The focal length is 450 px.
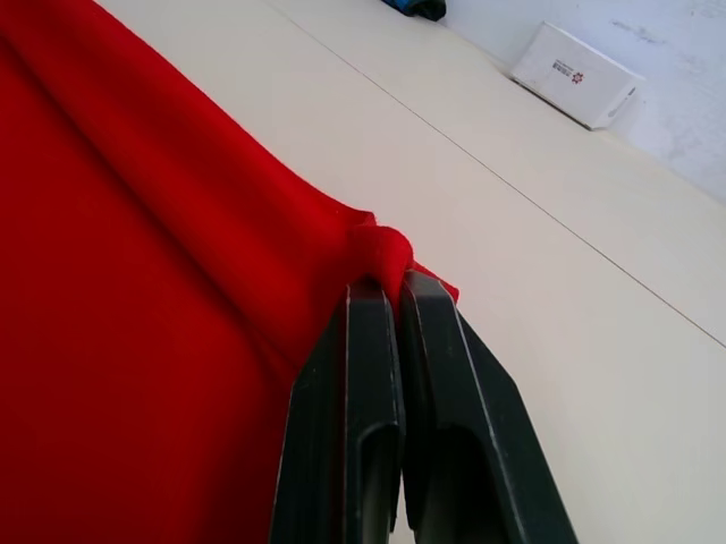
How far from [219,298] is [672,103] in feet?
1.850

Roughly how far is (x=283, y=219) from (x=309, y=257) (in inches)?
0.65

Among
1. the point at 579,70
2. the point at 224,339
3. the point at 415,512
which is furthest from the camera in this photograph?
the point at 579,70

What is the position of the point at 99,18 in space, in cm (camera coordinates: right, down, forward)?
(-10.7, -10.0, 17.7)

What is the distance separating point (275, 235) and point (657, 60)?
550mm

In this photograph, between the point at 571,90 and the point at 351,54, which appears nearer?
the point at 351,54

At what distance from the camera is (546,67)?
1.597 ft

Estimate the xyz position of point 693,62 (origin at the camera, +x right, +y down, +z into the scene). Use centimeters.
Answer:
(34.9, -21.9, 47.0)

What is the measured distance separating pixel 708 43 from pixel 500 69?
20.9 cm

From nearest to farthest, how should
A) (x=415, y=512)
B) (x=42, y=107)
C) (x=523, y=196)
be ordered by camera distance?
(x=415, y=512) → (x=42, y=107) → (x=523, y=196)

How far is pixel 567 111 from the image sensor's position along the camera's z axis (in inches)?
18.96

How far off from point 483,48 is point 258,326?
0.606 m

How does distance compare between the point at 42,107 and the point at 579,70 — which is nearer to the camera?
the point at 42,107

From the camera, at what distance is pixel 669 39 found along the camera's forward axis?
0.478 m

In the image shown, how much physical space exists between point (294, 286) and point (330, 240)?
0.015 metres

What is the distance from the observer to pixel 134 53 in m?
0.167

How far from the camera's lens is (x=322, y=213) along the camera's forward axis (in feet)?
0.410

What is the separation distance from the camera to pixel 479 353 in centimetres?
6.6

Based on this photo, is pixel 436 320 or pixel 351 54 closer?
pixel 436 320

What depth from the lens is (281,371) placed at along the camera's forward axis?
0.327ft

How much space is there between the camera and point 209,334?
0.345 feet

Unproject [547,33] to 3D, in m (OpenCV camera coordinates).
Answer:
(0.197, -0.254, 0.479)

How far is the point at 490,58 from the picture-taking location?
0.591 m
